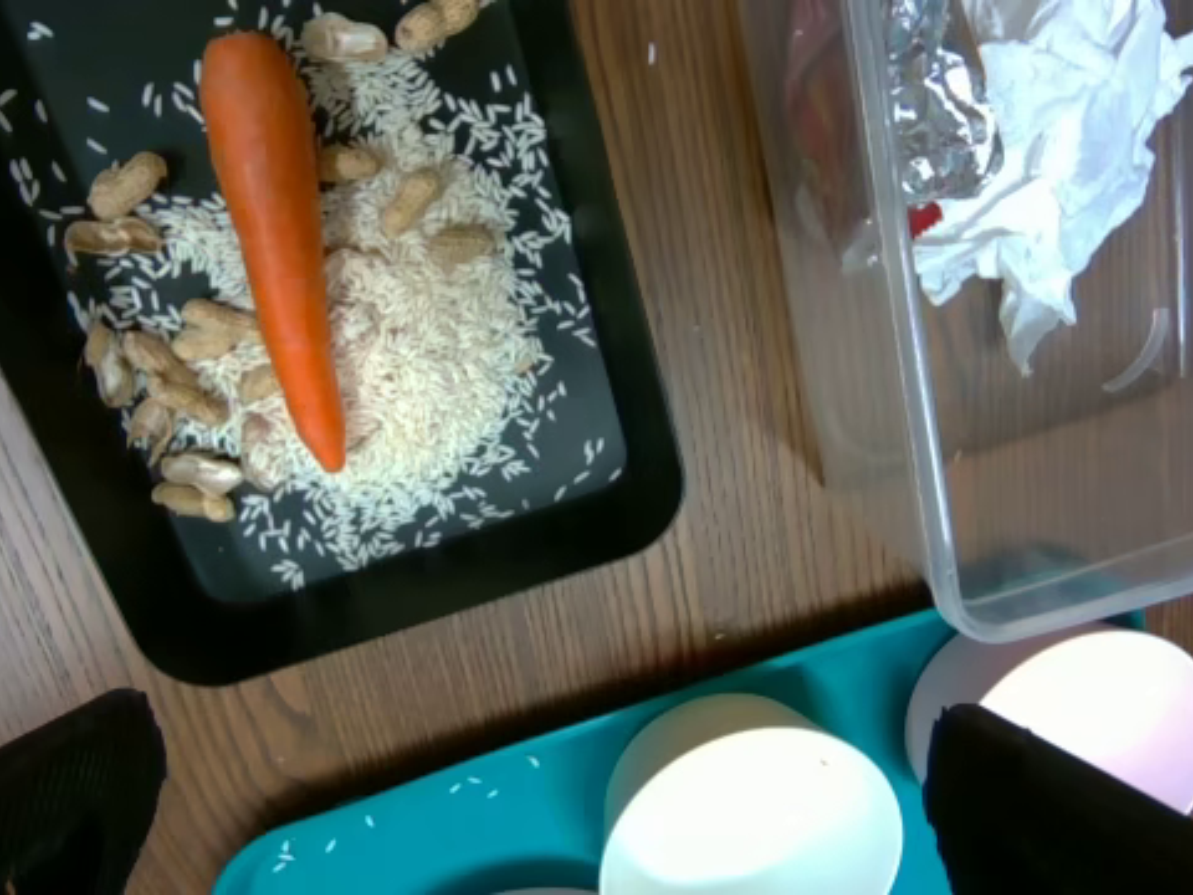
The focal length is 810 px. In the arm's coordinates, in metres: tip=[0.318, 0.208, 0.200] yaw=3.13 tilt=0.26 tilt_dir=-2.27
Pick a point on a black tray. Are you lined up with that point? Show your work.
Black tray: pixel (222, 630)
Spot straight below the gripper: (452, 403)
Error right in the image ≈ -0.084 m
Error up in the image ≈ -0.081 m
Image right, in the arm's axes = (cos(yaw), sin(yaw)) = (cos(3.13), sin(3.13)) = (-1.000, 0.012)
Image up, in the arm's axes = (-sin(yaw), cos(yaw)) = (-0.012, -1.000)
Move = error right · image right + error up · image up = -0.084 · (-1.000, 0.012) + (-0.081) · (-0.012, -1.000) = (0.085, 0.080) m
New position = tip + move = (0.318, 0.208) + (0.085, 0.080) = (0.403, 0.288) m
Length of the move = √(0.085² + 0.080²) = 0.117 m
Lined up (within 0.02 m)? 0.117 ≥ 0.02, so no
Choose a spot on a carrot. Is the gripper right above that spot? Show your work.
Carrot: pixel (254, 95)
Spot straight below the gripper: (452, 403)
Error right in the image ≈ -0.056 m
Error up in the image ≈ 0.094 m
Image right, in the arm's axes = (cos(yaw), sin(yaw)) = (cos(3.13), sin(3.13)) = (-1.000, 0.012)
Image up, in the arm's axes = (-sin(yaw), cos(yaw)) = (-0.012, -1.000)
Move = error right · image right + error up · image up = -0.056 · (-1.000, 0.012) + 0.094 · (-0.012, -1.000) = (0.055, -0.095) m
New position = tip + move = (0.318, 0.208) + (0.055, -0.095) = (0.373, 0.113) m
Length of the move = √(0.055² + (-0.095)²) = 0.110 m
Lined up (within 0.02 m)? 0.110 ≥ 0.02, so no
